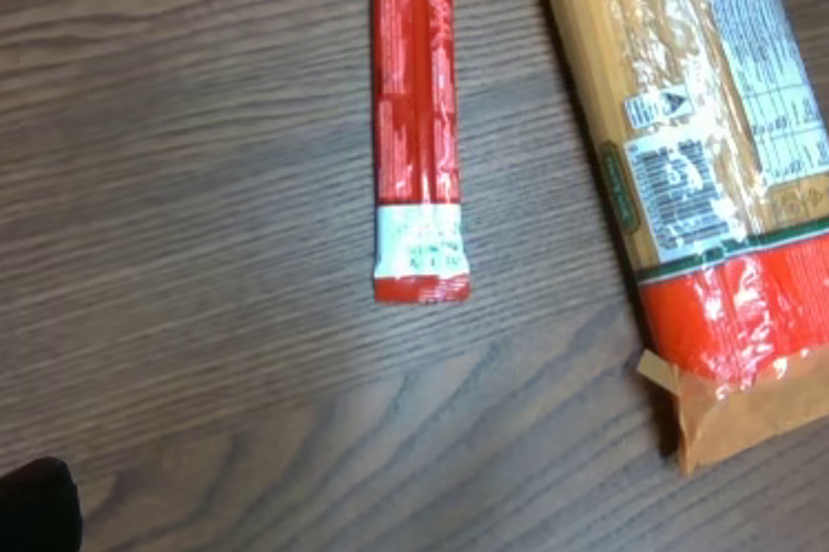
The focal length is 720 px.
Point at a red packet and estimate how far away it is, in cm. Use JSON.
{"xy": [424, 269], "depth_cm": 25.0}
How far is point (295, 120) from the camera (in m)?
0.26
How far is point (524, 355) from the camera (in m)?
0.26
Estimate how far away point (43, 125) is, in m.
0.24
